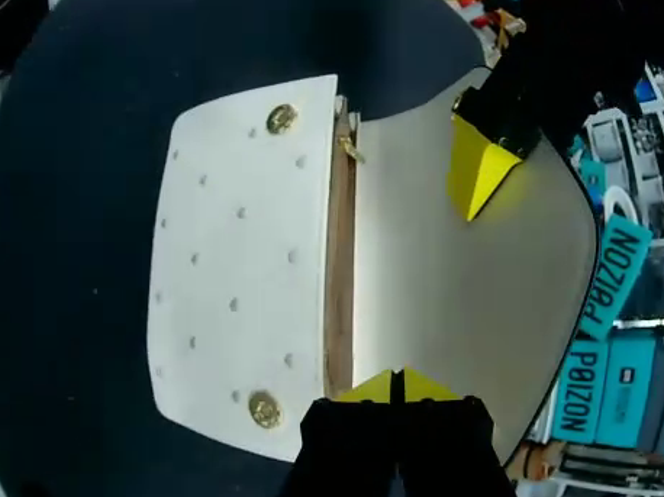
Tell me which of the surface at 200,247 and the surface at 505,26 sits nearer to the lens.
The surface at 200,247.
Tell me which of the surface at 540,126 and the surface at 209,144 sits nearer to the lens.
The surface at 540,126.
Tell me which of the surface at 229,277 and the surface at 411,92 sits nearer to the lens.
The surface at 229,277.
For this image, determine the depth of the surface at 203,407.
159 mm.
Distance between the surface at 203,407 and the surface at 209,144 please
163 mm.
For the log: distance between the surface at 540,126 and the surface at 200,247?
182 mm.
